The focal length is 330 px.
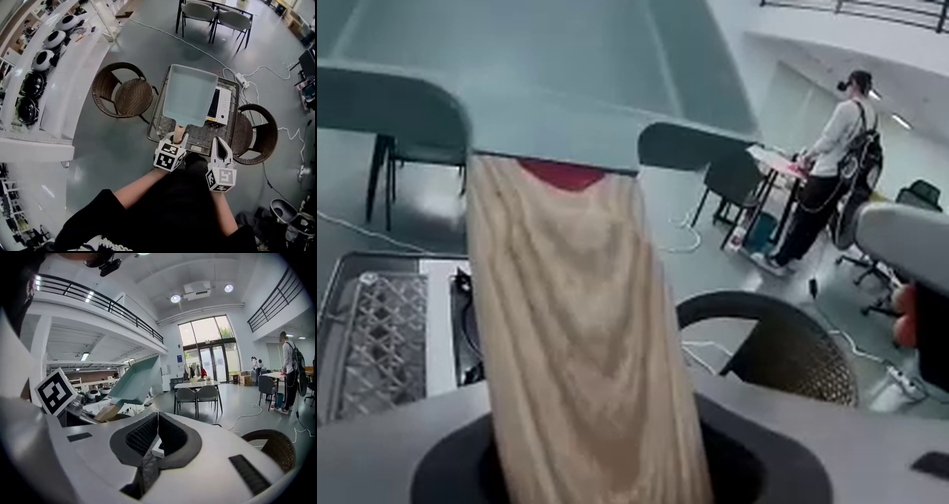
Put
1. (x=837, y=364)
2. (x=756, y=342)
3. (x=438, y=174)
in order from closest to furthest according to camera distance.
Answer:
(x=837, y=364) < (x=756, y=342) < (x=438, y=174)

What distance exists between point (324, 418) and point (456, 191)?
2029 mm

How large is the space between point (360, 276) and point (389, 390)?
9.77 inches

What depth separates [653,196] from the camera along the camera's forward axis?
3.296 m

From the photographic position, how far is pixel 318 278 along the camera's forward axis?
1095mm

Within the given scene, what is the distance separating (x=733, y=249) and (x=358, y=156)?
308.4cm

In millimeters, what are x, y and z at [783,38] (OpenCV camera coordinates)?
(2526, -3371, 4558)

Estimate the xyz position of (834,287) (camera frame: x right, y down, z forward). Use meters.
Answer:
(1.817, 0.365, 2.869)

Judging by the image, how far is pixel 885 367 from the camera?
2.125 metres

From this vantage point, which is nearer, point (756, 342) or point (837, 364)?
point (837, 364)

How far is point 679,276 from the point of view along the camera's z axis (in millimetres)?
2229

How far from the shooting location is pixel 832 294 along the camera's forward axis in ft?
9.073

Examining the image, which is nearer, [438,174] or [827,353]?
[827,353]

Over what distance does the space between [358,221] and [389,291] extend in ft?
4.583

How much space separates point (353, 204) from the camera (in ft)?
5.056

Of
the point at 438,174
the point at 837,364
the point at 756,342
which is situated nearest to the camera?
the point at 837,364

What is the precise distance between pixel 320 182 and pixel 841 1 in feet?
20.375

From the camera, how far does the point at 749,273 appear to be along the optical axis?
102.09 inches

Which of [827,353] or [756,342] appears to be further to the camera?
[756,342]

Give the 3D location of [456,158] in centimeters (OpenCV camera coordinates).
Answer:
(-87.3, -44.3, 147.7)

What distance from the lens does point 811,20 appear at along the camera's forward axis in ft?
13.222

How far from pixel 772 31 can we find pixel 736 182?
404.9cm

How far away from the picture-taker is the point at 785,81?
19.072 feet
